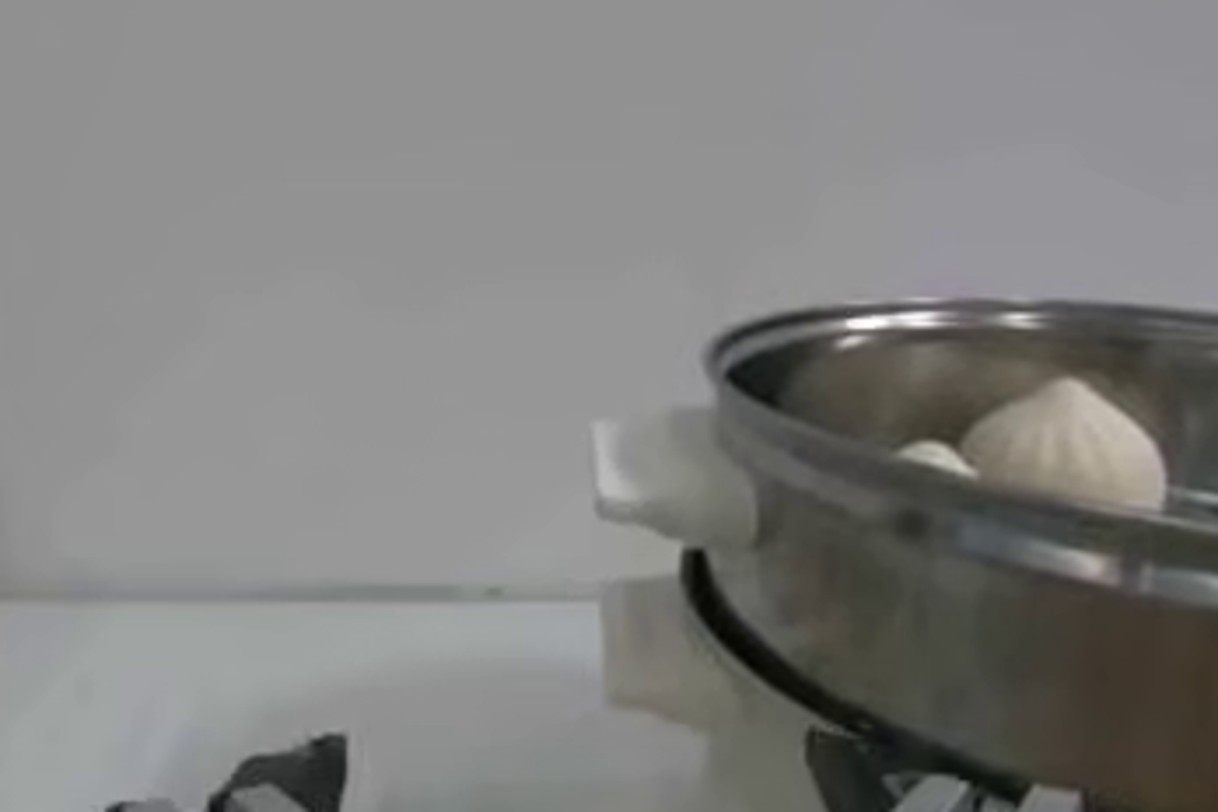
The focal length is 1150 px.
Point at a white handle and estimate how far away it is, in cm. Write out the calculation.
Pixel: (670, 484)
Opposite edges: (596, 479), (750, 479)
Span in the image = 750 - 596 = 154 px
Physical span: about 4.3 cm
Depth = focal length * physical span / span in the image = 1150 * 4.3 / 154 = 32.1 cm
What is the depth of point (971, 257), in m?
0.662
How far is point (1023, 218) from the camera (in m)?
0.656
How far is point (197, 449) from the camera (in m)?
0.677
